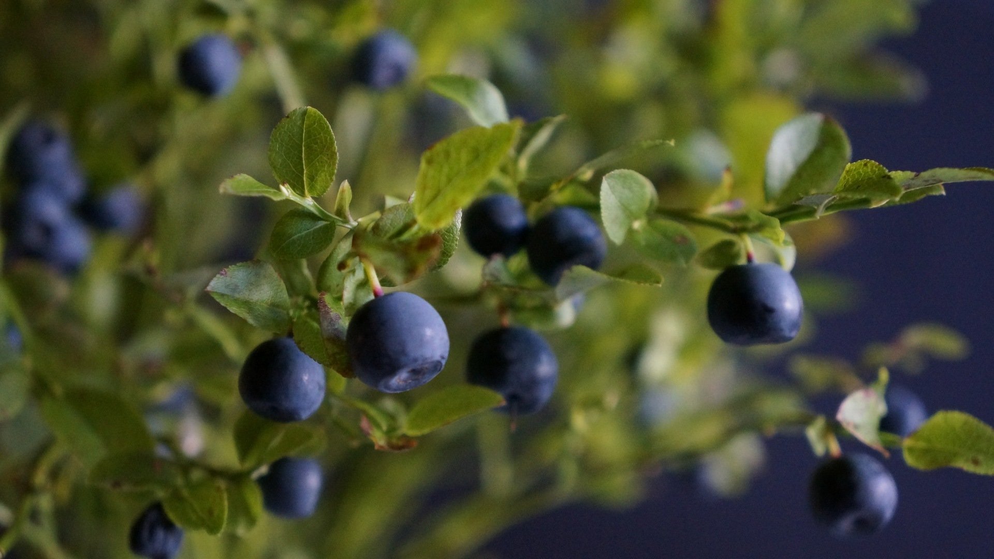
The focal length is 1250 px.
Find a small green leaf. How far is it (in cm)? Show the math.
Pixel: (458, 171)
Opposite edges: (417, 217), (515, 120)
Span in the image = sqrt((515 - 417)^2 + (217 - 120)^2) = 138 px
Real span: about 1.1 cm
Depth = focal length * real span / span in the image = 1250 * 1.1 / 138 = 10.0 cm
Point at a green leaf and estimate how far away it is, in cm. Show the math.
Pixel: (97, 424)
Opposite edges: (41, 408), (153, 440)
Span in the image = sqrt((153 - 41)^2 + (440 - 408)^2) = 116 px
Real span: about 1.2 cm
Depth = focal length * real span / span in the image = 1250 * 1.2 / 116 = 12.9 cm
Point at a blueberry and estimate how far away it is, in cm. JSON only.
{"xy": [397, 342], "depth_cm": 9.6}
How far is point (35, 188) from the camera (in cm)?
15.6
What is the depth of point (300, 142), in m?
0.102
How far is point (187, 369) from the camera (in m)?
0.143
